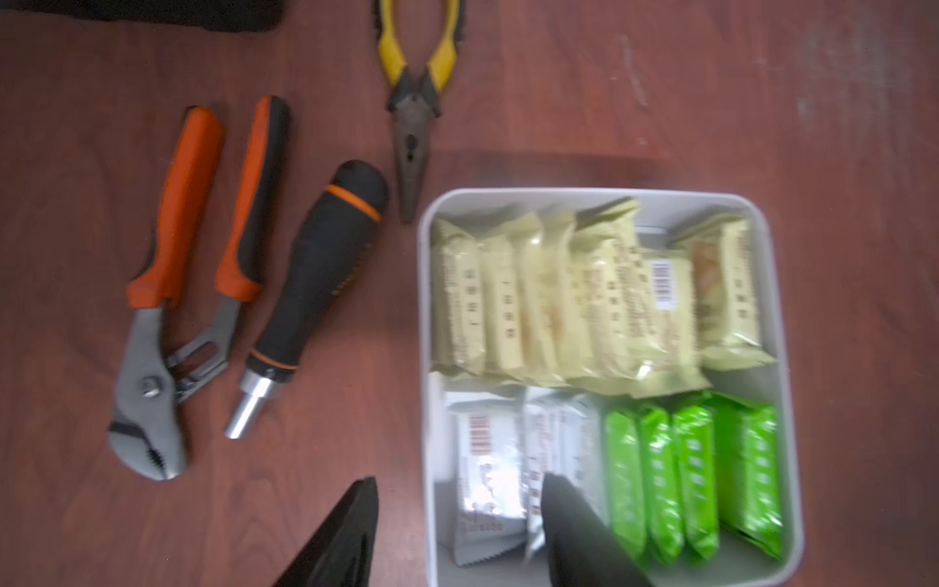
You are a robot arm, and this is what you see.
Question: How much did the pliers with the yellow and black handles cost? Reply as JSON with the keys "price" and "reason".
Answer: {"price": null, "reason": "The photo can't show what the pliers cost."}

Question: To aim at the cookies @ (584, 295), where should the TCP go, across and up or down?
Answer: Right 6.5 centimeters / up 1.0 centimeters.

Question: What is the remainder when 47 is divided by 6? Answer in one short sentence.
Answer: The remainder is 5.

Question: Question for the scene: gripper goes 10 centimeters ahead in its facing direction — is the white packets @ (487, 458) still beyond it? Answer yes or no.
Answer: No.

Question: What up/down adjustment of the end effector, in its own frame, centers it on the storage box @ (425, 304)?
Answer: Up 1.2 centimeters.

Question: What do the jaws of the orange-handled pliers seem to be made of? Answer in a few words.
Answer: Grey metal, probably steel

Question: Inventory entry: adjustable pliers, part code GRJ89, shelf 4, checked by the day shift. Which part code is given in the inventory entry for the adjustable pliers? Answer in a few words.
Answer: Part code GRJ89

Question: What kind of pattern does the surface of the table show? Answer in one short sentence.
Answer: The table has a reddish-brown wood-grain pattern.

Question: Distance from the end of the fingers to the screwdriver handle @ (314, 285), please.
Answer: 12.4 centimeters.

